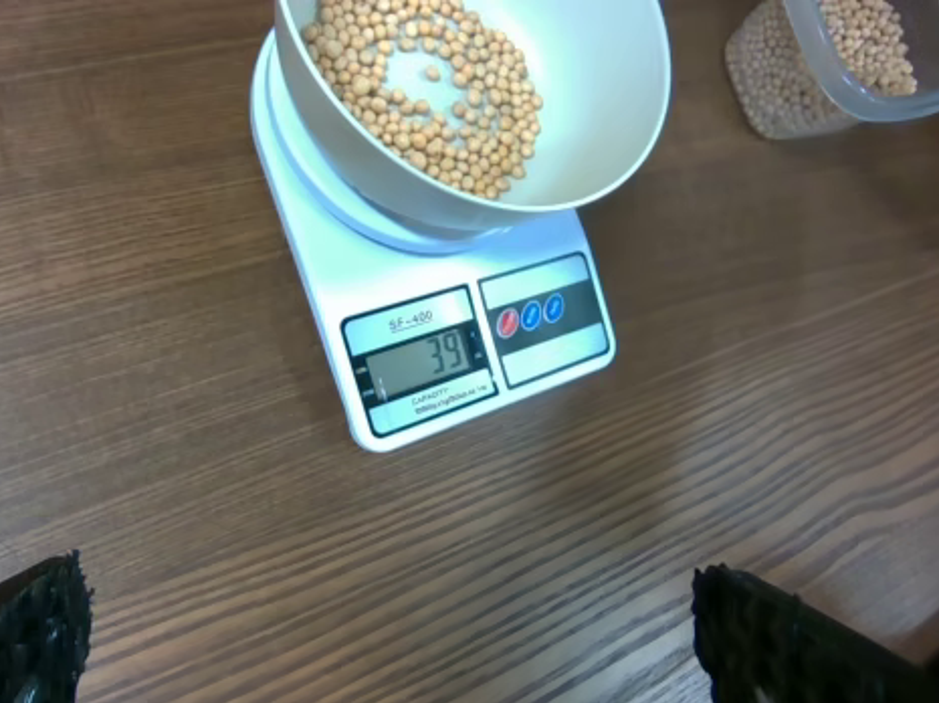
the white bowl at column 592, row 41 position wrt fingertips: Right by 0.085 meters, up by 0.074 meters and forward by 0.267 meters.
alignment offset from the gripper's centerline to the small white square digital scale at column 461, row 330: Right by 0.025 meters and down by 0.049 meters.
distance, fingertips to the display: 0.210 meters.
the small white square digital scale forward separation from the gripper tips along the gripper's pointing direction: 0.214 meters.
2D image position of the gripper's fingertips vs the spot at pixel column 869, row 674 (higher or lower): Higher.
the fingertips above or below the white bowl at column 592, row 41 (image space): Below.
